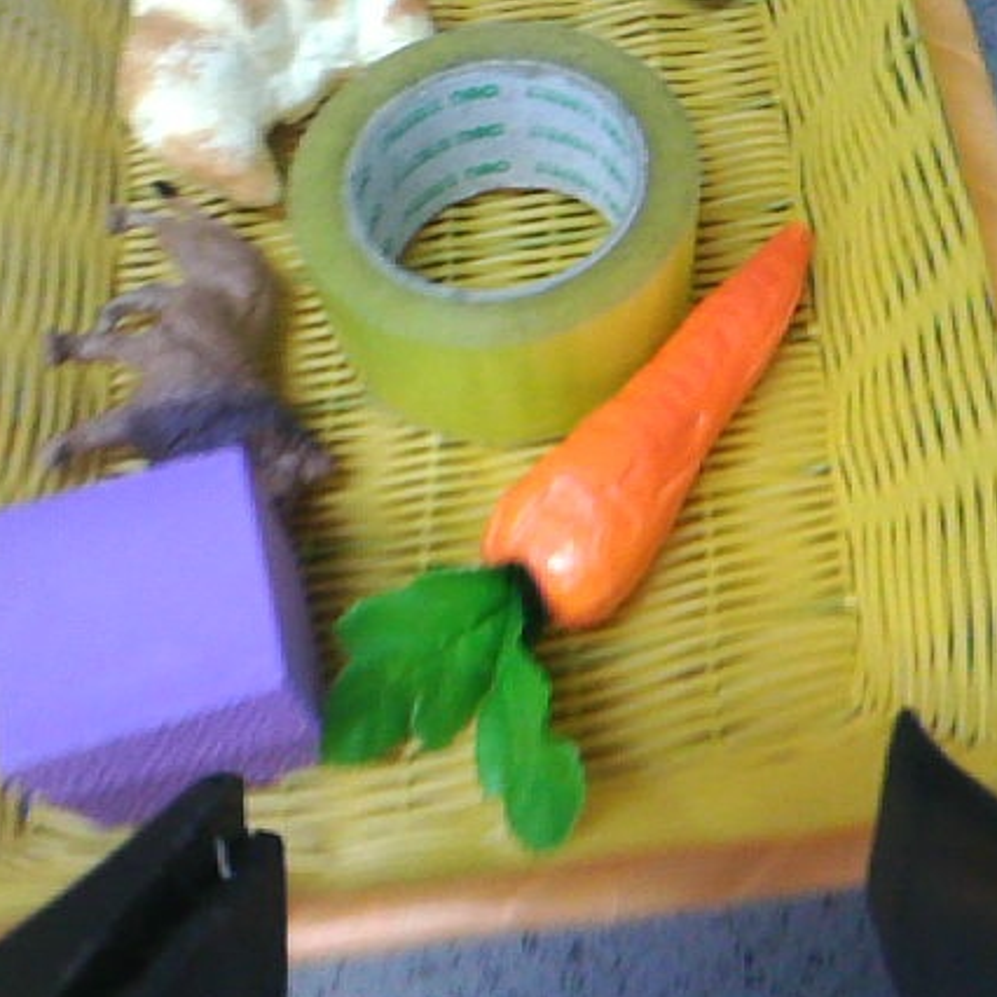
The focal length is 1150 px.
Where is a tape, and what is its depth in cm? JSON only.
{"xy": [478, 108], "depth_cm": 34.1}
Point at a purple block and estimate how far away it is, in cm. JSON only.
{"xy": [146, 623], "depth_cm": 24.5}
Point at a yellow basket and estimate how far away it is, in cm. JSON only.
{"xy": [890, 511], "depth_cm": 29.3}
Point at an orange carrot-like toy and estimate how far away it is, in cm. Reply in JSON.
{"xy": [438, 647], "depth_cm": 28.1}
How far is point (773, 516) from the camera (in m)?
0.312
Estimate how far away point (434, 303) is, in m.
0.293
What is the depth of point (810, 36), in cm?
36.1
